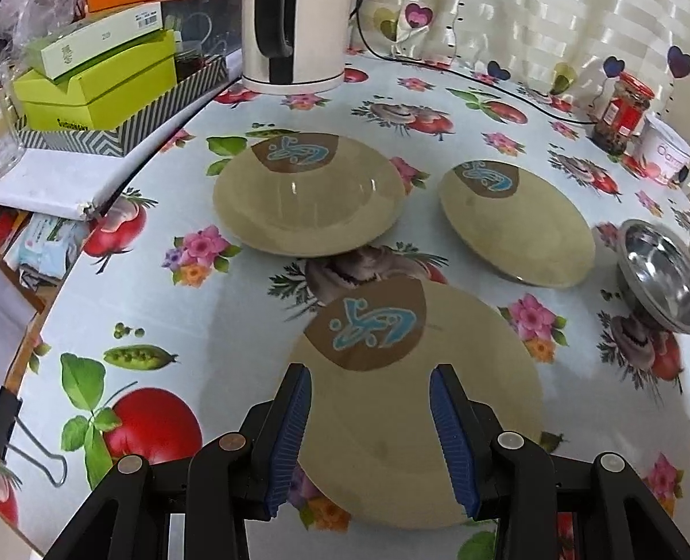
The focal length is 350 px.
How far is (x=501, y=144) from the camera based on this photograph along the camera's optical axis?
0.367 m

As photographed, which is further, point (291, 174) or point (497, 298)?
point (291, 174)

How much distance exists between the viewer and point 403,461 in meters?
0.164

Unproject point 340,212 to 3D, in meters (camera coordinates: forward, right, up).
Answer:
(0.264, -0.004, 0.051)

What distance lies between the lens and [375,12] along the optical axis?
44.6 cm

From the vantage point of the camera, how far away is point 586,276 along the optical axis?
0.762 feet

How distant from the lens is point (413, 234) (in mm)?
265

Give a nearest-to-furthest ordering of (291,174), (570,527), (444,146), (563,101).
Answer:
(570,527)
(291,174)
(444,146)
(563,101)

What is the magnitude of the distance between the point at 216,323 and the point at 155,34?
1.186 feet

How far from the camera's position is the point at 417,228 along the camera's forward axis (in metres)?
0.270

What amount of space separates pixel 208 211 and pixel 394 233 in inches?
5.88

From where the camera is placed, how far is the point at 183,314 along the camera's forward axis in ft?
0.698

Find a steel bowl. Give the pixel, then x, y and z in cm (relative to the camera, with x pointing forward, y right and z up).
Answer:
(663, 276), at (24.5, 31.5, 0.5)

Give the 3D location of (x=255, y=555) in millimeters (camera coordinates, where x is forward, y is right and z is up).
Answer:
(134, -48, -137)

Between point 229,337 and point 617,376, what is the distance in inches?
10.90

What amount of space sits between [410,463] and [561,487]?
11.5 centimetres

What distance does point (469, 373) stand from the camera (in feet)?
0.642

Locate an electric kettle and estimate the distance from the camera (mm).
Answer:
[298,6], 307 mm

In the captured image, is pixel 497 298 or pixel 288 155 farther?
pixel 288 155
